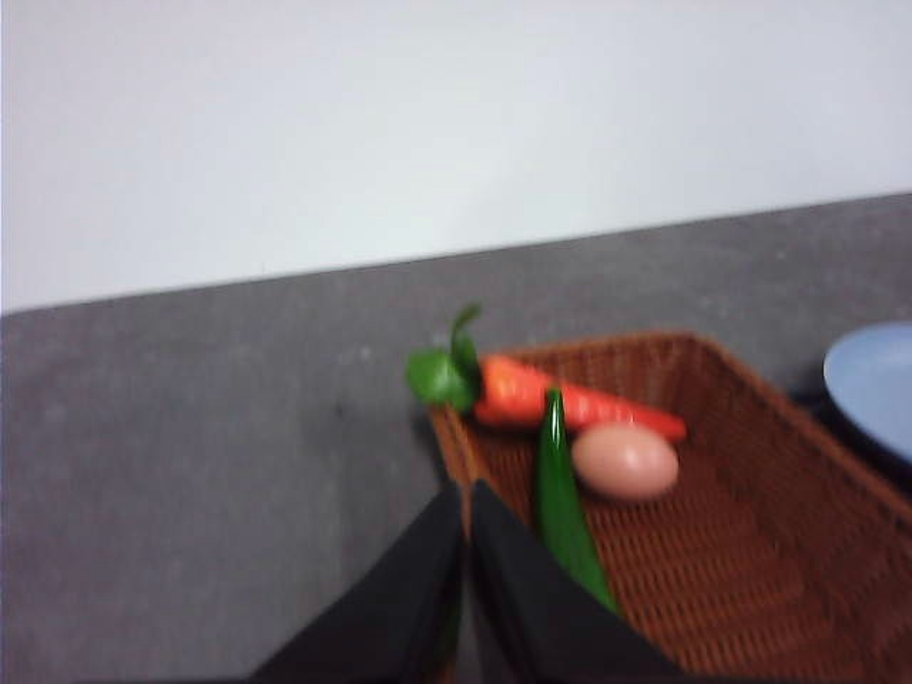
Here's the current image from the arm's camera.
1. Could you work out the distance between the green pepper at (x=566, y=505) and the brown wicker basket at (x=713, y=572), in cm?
My estimate is 8.0 centimetres.
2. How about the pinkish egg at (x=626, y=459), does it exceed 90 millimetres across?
no
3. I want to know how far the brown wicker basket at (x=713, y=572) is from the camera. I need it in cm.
It's about 33.0 centimetres away.
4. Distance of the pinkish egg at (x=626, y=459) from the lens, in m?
It's roughly 0.355 metres from the lens.
